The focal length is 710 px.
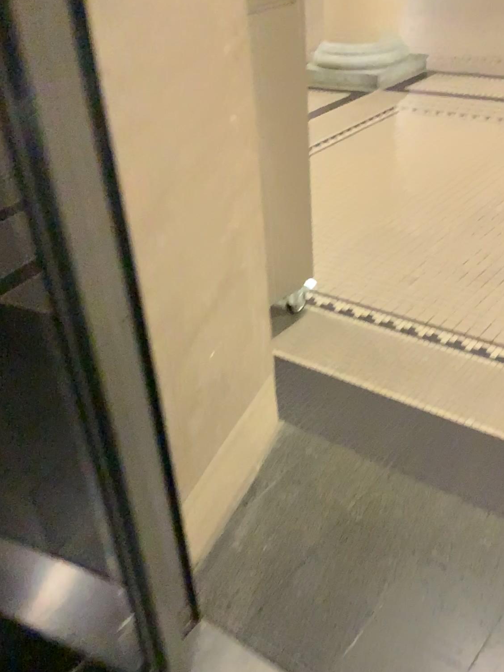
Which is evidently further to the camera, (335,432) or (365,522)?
(335,432)

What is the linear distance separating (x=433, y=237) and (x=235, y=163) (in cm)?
166

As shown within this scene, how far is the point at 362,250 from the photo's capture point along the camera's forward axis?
2.86 metres

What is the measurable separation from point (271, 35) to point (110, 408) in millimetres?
1321

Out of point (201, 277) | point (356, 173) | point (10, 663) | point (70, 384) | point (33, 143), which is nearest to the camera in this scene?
point (33, 143)

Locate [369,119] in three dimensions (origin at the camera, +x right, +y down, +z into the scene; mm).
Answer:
(724, -1334, 4424)

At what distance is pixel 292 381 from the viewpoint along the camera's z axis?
6.89ft

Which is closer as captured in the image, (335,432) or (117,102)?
(117,102)

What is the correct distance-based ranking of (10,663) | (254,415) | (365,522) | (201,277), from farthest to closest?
(254,415), (365,522), (201,277), (10,663)

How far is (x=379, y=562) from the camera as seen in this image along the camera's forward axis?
1520 millimetres

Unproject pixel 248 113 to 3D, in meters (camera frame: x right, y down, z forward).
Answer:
(-0.01, -0.46, 1.49)

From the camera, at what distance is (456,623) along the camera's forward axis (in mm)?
1375

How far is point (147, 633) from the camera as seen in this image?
1180 millimetres

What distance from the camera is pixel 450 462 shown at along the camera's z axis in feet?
5.83

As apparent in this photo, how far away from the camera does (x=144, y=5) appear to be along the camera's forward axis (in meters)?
1.07

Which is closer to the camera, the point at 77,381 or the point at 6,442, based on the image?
the point at 77,381

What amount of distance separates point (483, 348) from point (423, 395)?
33 centimetres

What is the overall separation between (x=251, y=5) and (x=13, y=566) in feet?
4.53

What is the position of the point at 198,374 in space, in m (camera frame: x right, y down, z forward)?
(-0.11, 0.08, 1.43)

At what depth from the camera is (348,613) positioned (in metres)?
1.42

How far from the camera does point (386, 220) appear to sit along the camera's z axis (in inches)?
122

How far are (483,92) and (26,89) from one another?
189 inches

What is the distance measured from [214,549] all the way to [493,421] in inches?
32.6
